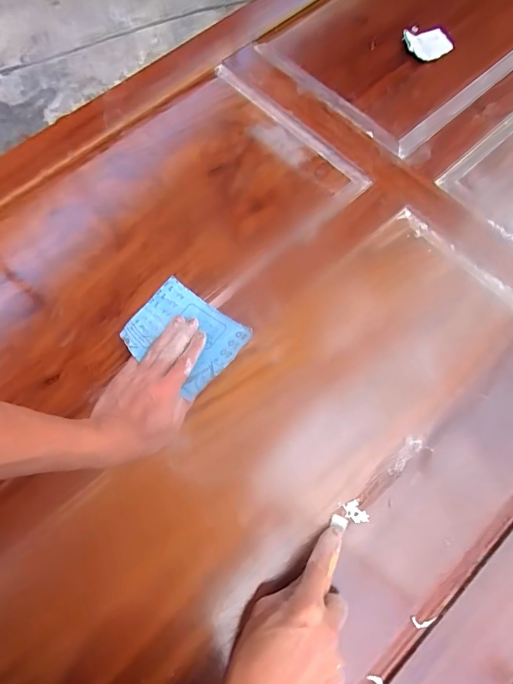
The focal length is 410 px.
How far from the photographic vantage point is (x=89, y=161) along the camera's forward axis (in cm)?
62.5

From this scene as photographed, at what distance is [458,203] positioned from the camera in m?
0.580

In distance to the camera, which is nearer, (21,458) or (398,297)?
(21,458)

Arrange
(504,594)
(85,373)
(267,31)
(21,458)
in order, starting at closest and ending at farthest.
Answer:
(21,458)
(504,594)
(85,373)
(267,31)

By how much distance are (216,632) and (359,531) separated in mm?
168

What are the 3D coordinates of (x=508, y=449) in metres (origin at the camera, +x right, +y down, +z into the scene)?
(0.284, 0.121, 0.456)

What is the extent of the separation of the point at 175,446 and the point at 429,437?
290mm

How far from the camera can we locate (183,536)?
1.395 ft

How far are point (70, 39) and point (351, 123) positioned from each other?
1.223m

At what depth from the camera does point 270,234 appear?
22.47 inches

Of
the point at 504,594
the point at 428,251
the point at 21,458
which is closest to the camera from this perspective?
the point at 21,458

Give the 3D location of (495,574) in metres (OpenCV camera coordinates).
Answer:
(0.243, 0.237, 0.413)

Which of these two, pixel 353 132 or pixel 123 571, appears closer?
pixel 123 571

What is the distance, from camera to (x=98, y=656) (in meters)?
0.373

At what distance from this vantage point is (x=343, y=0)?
74.2cm

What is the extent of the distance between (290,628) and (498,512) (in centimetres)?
25.9

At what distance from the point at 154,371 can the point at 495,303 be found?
0.437 m

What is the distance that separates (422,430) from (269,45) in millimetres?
678

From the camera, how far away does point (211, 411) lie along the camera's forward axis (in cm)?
47.9

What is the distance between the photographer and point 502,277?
54.0cm

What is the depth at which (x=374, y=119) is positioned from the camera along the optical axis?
628mm

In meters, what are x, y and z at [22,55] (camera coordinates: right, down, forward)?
(-0.764, -0.936, 1.322)

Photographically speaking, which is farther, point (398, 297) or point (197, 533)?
point (398, 297)
